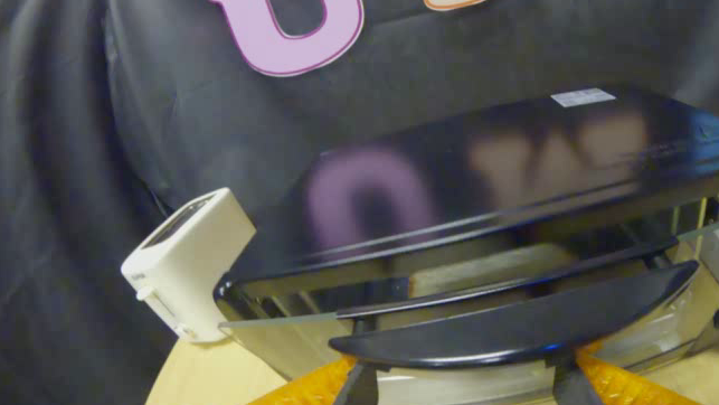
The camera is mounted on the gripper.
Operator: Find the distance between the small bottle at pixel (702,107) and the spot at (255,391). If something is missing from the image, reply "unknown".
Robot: unknown
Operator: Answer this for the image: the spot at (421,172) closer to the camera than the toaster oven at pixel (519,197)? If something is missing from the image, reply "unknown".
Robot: No
